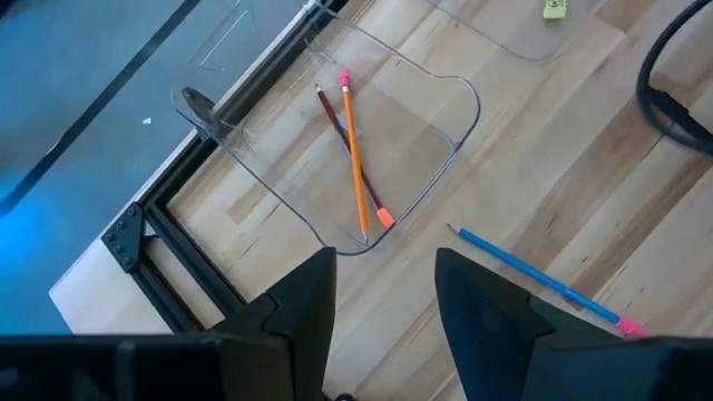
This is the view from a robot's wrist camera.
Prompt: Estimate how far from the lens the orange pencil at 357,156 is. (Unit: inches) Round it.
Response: roughly 15 inches

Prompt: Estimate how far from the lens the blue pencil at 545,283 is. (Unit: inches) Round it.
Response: roughly 13 inches

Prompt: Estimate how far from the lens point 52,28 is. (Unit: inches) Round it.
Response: roughly 73 inches

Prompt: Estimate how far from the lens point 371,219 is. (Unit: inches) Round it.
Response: roughly 15 inches

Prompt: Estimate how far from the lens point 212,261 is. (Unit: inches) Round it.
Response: roughly 16 inches

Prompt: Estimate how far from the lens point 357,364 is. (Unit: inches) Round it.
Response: roughly 14 inches

